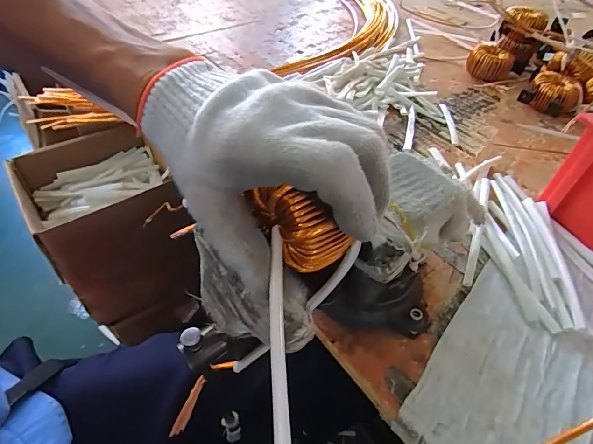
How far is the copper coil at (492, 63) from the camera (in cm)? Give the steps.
Opposite edges: (466, 62), (514, 62)
True span ≈ 8.6 cm
Apparent span = 514 - 466 = 48 px
Focal length ≈ 370 px
Distance from the camera = focal length * true span / apparent span = 370 * 8.6 / 48 = 66.3 cm
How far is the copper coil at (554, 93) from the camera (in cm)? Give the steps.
Opposite edges: (531, 81), (577, 107)
True span ≈ 8.5 cm
Apparent span = sqrt((577 - 531)^2 + (107 - 81)^2) = 53 px
Distance from the camera = focal length * true span / apparent span = 370 * 8.5 / 53 = 59.3 cm
